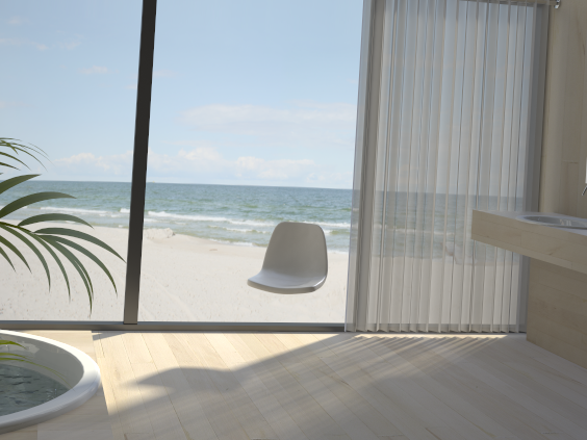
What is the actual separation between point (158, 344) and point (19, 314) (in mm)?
10784

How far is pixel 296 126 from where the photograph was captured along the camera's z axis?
1562 cm

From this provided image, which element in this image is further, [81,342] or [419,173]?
[419,173]

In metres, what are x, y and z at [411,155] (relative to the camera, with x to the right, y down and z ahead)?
(0.70, -0.39, 5.51)

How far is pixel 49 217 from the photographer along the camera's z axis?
5.20 ft

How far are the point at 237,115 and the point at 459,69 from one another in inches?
403

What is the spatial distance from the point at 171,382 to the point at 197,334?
0.97m

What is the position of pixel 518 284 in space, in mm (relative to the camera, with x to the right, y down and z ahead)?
(1368, 384, 5741)

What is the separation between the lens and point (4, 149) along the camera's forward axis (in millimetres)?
14668

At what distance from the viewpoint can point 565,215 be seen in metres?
5.49

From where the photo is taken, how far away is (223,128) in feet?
50.9

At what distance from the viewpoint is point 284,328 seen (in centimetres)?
550

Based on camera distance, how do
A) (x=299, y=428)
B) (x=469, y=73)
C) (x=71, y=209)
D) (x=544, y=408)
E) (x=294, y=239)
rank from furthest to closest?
(x=71, y=209)
(x=469, y=73)
(x=294, y=239)
(x=544, y=408)
(x=299, y=428)

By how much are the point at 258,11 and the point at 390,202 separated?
10514 millimetres

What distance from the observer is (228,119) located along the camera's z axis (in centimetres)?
1551

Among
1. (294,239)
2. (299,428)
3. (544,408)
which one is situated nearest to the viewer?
(299,428)

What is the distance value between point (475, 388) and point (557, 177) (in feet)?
5.44

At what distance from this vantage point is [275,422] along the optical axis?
3861mm

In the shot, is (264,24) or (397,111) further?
(264,24)

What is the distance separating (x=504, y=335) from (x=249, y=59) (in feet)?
34.2

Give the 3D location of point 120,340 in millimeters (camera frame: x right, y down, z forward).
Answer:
(-933, 644, 5034)

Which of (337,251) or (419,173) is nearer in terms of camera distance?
(419,173)

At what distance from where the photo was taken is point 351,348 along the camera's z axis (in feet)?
17.1
